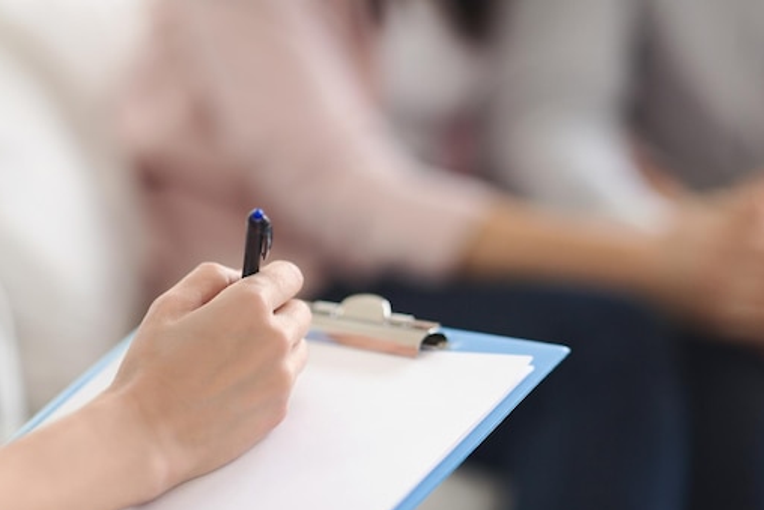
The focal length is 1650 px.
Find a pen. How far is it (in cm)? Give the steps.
Location: (256, 241)
Edge pixels: (248, 276), (262, 209)
Apparent size = √((262 − 248)² + (276 − 209)²) = 68 px
Physical size ≈ 3.9 cm
Distance = focal length × physical size ÷ apparent size = 1650 × 3.9 ÷ 68 = 94.6 cm
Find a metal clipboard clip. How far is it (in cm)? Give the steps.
Location: (375, 325)
Edge pixels: (312, 312), (447, 342)
Apparent size = √((447 − 312)² + (342 − 312)²) = 138 px
Physical size ≈ 8.7 cm
Distance = focal length × physical size ÷ apparent size = 1650 × 8.7 ÷ 138 = 104.0 cm
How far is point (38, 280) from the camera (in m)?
1.44
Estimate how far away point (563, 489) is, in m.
1.43
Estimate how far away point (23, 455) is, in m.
0.88
